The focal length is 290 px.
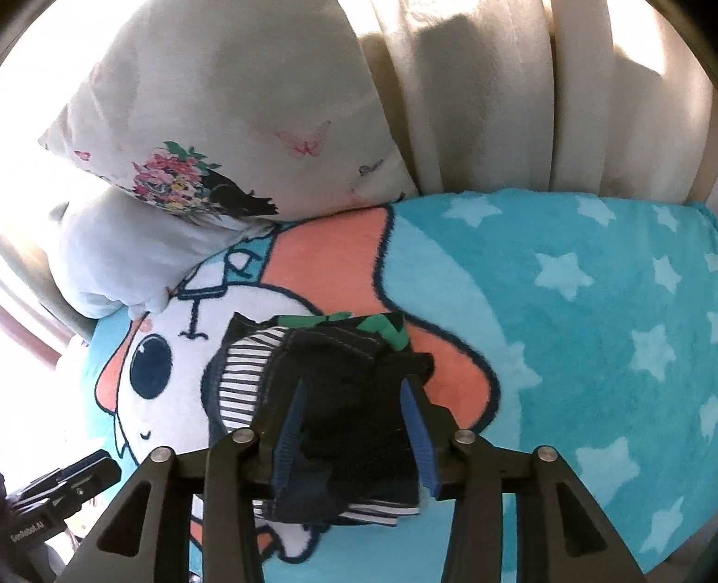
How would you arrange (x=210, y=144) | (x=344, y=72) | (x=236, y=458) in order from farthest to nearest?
1. (x=210, y=144)
2. (x=344, y=72)
3. (x=236, y=458)

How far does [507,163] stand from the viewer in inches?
10.27

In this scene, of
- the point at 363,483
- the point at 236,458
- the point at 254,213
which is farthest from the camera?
the point at 254,213

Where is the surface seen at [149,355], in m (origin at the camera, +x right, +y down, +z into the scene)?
(-0.268, 0.079, 0.286)

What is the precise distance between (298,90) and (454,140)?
0.172m

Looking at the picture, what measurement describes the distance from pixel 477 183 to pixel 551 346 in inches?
8.03

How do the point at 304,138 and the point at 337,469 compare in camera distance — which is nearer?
the point at 337,469

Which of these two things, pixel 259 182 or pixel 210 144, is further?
pixel 259 182

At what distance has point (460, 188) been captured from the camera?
306 mm

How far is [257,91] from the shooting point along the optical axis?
14.3cm

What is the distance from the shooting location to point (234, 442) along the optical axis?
69mm

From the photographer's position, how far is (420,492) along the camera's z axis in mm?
146

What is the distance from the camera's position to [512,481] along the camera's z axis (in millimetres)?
60

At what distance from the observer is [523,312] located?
19.6 cm

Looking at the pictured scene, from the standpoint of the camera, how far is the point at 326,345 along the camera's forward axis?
0.554 ft

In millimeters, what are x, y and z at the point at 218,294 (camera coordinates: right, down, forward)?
(-160, 2, 298)

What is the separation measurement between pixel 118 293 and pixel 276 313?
0.883 ft

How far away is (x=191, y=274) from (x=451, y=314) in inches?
12.90

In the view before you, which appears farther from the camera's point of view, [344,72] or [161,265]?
[161,265]

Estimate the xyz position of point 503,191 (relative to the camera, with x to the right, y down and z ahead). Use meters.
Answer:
(0.160, -0.113, 0.275)

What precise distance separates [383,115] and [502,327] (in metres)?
0.197

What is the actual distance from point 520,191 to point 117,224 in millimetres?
478

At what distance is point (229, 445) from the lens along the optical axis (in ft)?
0.220
